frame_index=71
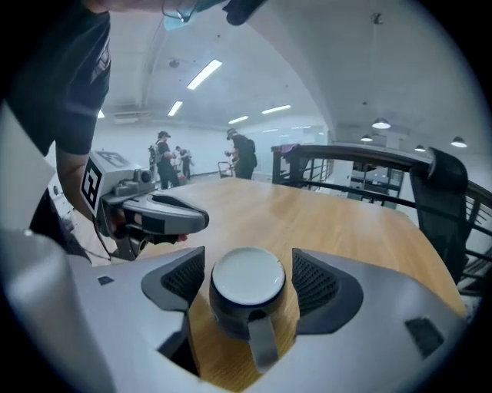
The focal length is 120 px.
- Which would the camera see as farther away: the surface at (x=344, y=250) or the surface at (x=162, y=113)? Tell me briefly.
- the surface at (x=162, y=113)
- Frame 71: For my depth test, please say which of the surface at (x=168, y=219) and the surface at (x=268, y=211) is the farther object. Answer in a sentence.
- The surface at (x=268, y=211) is further.
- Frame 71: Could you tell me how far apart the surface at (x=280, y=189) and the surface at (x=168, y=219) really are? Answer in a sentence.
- The distance is about 58.9 cm.
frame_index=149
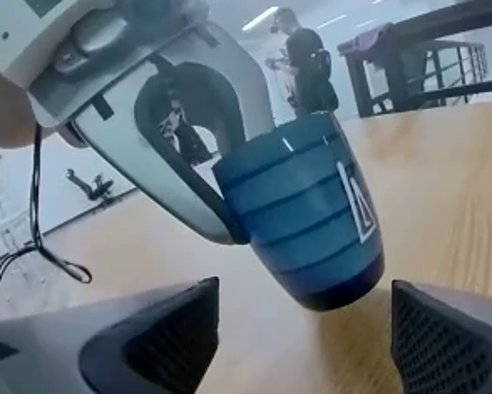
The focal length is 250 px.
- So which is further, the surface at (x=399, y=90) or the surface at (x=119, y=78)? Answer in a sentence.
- That would be the surface at (x=399, y=90).
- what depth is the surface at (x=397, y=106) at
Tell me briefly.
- Estimated at 69.2 cm.
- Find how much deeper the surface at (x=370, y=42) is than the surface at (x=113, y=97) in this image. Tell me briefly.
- Around 48.5 cm, I think.
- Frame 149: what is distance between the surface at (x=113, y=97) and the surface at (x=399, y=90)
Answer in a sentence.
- I get 83.0 cm.
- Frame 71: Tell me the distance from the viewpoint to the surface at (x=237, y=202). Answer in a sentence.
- The camera is 47.9 cm from the surface at (x=237, y=202).
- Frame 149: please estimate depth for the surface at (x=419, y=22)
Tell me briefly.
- Depth: 50.7 cm.
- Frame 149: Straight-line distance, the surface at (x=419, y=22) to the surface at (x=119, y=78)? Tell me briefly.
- Somewhere around 80.5 cm.
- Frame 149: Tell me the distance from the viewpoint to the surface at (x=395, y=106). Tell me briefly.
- Depth: 69.6 cm.
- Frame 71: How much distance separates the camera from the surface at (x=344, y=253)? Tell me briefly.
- Looks like 18.3 cm.
